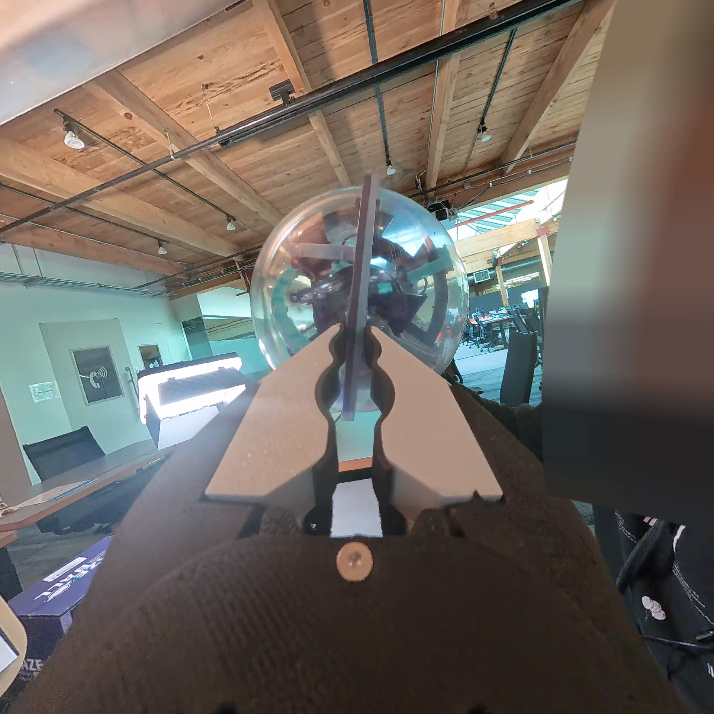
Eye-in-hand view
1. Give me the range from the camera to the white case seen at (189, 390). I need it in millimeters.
613 millimeters
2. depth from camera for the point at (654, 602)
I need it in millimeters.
303 millimeters
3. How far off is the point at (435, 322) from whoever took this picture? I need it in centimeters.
16.3 centimeters
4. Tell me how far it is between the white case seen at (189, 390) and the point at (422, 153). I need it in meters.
4.766 meters
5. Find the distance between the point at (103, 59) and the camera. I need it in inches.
43.6 inches
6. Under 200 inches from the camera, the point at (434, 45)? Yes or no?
yes
